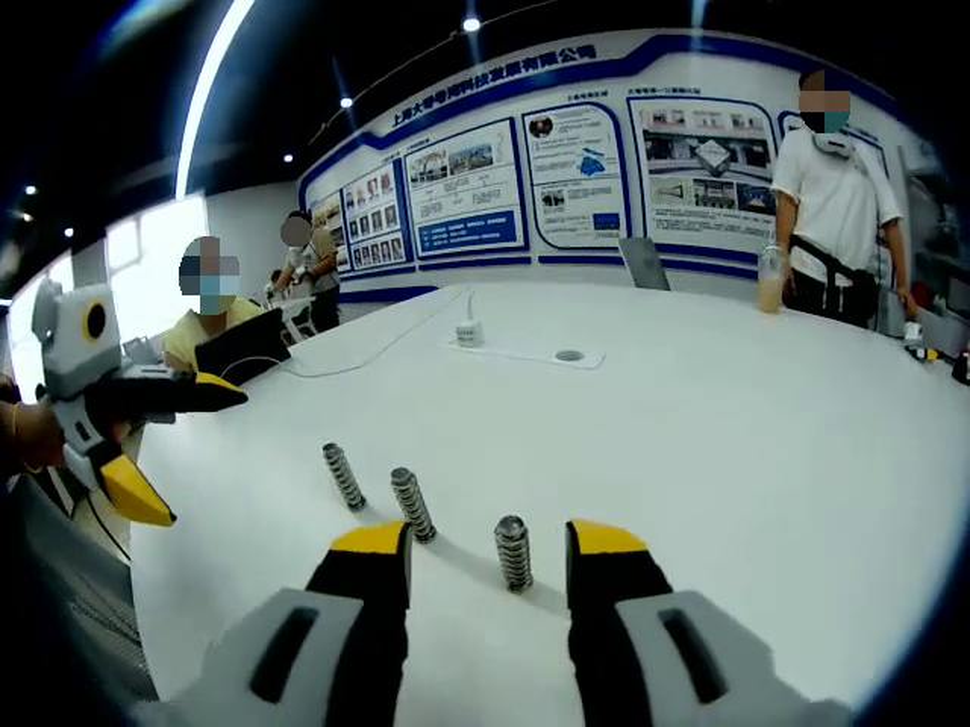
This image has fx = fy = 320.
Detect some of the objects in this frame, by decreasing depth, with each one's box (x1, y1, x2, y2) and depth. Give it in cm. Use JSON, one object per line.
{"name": "blue white poster", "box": [343, 164, 406, 271], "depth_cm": 293.0}
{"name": "blue white poster", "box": [405, 120, 526, 257], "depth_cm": 229.9}
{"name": "blue white poster", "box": [523, 103, 627, 248], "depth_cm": 170.1}
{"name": "grey mesh chair", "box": [618, 238, 670, 291], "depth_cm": 103.1}
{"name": "black laptop", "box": [196, 309, 291, 385], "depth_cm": 52.1}
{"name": "white charger plug", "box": [455, 291, 483, 348], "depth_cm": 50.4}
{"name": "metal spring", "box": [323, 442, 367, 512], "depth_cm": 19.9}
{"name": "metal spring", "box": [391, 466, 436, 544], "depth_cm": 17.2}
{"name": "metal spring", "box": [494, 515, 534, 592], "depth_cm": 13.0}

